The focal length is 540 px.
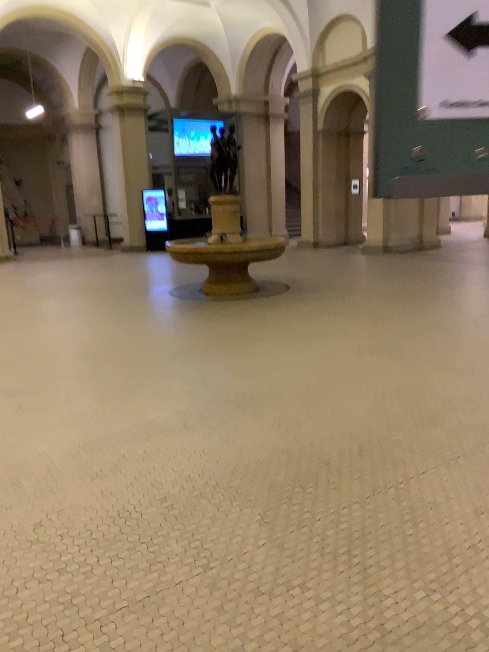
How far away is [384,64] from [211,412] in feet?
10.7

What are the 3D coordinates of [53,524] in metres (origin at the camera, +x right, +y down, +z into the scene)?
(-0.86, 0.93, 2.46)

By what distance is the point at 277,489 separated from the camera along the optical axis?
2.70 m

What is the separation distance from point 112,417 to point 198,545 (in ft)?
5.19

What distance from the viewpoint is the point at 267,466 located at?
9.64ft

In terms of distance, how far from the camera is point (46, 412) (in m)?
3.78

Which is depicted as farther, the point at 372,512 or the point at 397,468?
the point at 397,468

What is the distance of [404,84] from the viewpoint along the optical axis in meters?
0.61

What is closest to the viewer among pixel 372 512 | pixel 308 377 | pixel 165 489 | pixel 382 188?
pixel 382 188

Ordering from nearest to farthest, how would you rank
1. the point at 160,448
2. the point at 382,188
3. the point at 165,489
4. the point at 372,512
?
1. the point at 382,188
2. the point at 372,512
3. the point at 165,489
4. the point at 160,448

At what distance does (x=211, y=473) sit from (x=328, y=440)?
765mm

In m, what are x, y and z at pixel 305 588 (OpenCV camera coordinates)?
(0.23, 1.00, 2.01)

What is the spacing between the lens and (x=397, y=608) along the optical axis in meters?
1.89

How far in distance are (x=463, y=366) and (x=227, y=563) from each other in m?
3.02

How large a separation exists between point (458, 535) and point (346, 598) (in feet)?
2.08

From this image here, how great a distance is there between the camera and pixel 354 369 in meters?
4.49

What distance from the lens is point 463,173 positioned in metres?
0.62

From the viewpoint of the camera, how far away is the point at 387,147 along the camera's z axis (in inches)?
25.0

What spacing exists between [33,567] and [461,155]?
7.36 feet

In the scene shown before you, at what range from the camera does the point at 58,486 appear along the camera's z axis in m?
2.80

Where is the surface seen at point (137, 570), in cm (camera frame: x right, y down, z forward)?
(-42, 99, 213)

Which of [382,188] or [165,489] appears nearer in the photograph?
[382,188]

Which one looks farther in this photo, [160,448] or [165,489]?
[160,448]
